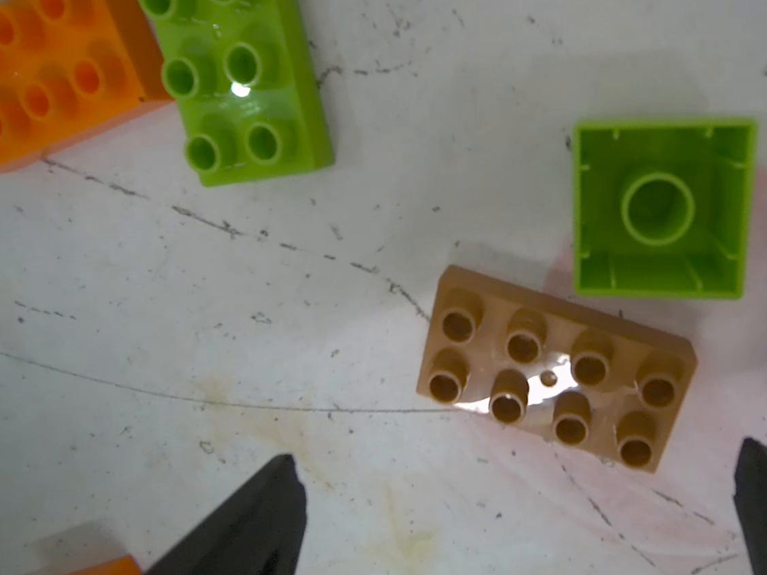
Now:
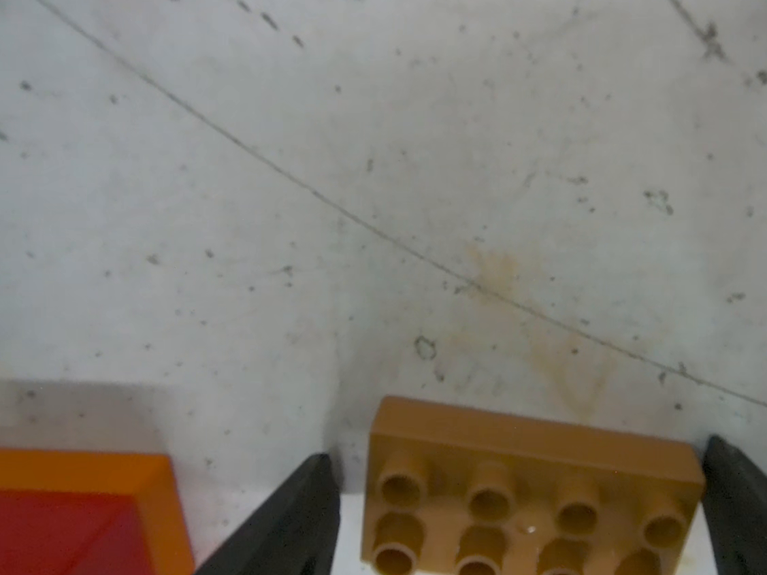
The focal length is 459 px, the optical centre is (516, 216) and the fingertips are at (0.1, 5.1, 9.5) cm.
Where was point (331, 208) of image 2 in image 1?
[126, 389]
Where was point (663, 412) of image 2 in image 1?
[345, 437]
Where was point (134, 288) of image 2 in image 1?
[72, 465]
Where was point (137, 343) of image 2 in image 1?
[88, 495]
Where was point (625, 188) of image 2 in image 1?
[241, 319]
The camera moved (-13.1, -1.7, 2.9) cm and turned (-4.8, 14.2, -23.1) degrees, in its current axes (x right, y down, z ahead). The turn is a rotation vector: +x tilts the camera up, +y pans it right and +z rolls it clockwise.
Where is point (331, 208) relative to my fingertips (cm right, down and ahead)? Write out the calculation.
In image 1: (126, 389)
Lens distortion: small
With the camera's turn undone = (126, 389) rotated by (4.8, -14.2, 23.1) degrees = (-164, 153)
Parallax in x = -164 − 331 = -495 px
Pixels from centre = -164 − 516 = -680 px
Depth = (focal length × move right − pixels from centre × move ahead) / parallax = (459 × (-13.1) − (-680) × 2.9) / (-495) = (-6012.9 − (-1972)) / (-495) = -4040.9 / (-495) = 8.2 cm
Right of the camera = (x − centre x) × depth / focal length = (331 − 516) × 8.2 / 459 = -3.3 cm
Down from the camera = (y − centre y) × depth / focal length = (208 − 216) × 8.2 / 459 = -0.1 cm
Offset = (right, down, depth) − fingertips = (-3.3, -0.1, 8.2) − (0.1, 5.1, 9.5) = (-3.4, -5.2, -1.3) cm
Between the fingers? no
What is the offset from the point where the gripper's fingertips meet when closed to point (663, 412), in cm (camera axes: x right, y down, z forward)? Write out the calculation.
In image 1: (345, 437)
Lens distortion: small
With the camera's turn undone = (345, 437) rotated by (4.8, -14.2, 23.1) degrees = (130, 305)
Parallax in x = 130 − 663 = -533 px
Pixels from centre = 130 − 516 = -386 px
Depth = (focal length × move right − pixels from centre × move ahead) / parallax = (459 × (-13.1) − (-386) × 2.9) / (-533) = (-6012.9 − (-1119.4)) / (-533) = -4893.5 / (-533) = 9.2 cm
Right of the camera ≈ 2.9 cm
Down from the camera ≈ 3.7 cm
Offset = (right, down, depth) − fingertips = (2.9, 3.7, 9.2) − (0.1, 5.1, 9.5) = (2.8, -1.4, -0.3) cm
Between the fingers? maybe
